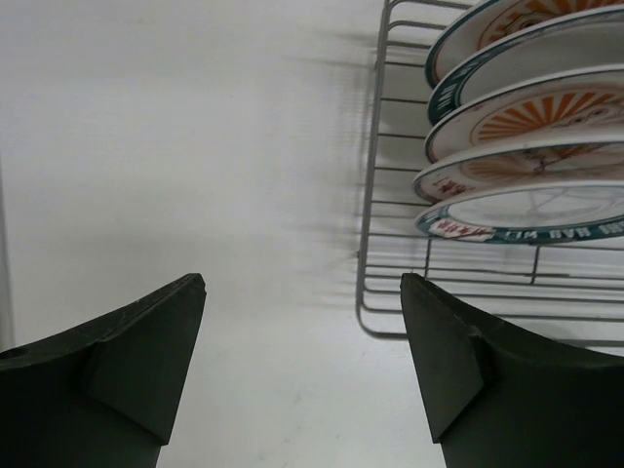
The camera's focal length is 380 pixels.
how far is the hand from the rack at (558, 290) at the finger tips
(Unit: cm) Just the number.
36.4
